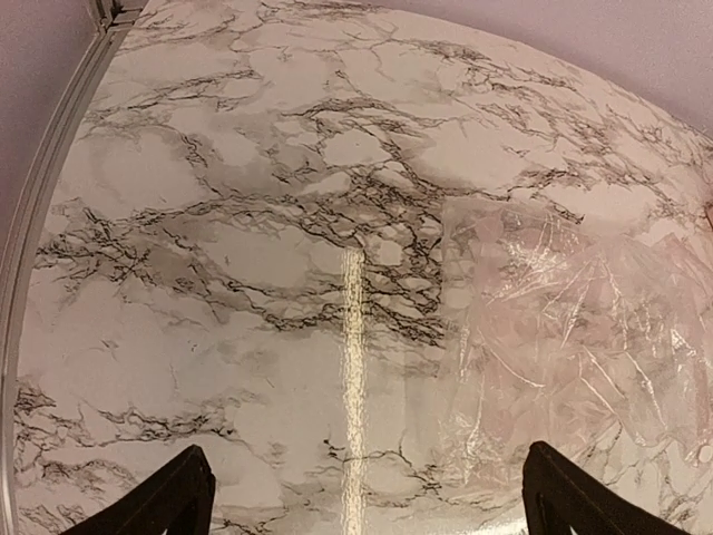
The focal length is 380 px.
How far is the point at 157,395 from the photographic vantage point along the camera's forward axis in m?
0.223

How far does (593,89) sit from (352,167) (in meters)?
0.418

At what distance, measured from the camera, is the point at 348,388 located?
0.826ft

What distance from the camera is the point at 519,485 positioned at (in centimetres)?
25.2

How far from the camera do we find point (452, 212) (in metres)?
0.313

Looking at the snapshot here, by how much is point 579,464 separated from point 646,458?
106 millimetres

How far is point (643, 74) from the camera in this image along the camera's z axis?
17.83 inches

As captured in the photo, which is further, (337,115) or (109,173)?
(337,115)

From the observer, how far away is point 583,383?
0.954 feet

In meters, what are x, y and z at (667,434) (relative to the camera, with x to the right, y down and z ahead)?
(0.337, 0.176, 0.296)

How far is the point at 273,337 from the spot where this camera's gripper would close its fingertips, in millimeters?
172

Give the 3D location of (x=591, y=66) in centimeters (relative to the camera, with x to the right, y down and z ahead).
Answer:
(36.3, -33.2, 46.1)

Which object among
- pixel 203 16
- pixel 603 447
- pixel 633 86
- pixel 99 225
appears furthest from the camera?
pixel 633 86

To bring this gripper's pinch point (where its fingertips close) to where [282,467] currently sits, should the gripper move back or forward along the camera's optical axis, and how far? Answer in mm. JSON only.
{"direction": "forward", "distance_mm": 134}

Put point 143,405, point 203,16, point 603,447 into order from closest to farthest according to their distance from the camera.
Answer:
point 143,405
point 603,447
point 203,16

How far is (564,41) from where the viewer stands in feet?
1.416

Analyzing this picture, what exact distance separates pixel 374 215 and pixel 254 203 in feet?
0.312

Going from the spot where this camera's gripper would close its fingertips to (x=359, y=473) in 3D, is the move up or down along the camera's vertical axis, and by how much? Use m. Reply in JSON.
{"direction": "down", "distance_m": 0.084}

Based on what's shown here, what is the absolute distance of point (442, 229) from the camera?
1.003 feet

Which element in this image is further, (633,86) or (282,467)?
(633,86)

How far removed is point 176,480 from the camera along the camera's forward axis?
7.4 centimetres

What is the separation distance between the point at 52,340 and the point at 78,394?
47 millimetres

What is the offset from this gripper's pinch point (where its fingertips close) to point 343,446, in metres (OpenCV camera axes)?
(-0.015, 0.064, 0.146)

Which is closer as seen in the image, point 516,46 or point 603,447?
point 603,447

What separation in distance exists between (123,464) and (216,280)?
152 millimetres

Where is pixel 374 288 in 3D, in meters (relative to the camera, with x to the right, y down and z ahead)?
(0.008, 0.010, 0.278)

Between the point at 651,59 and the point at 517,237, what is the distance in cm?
47.1
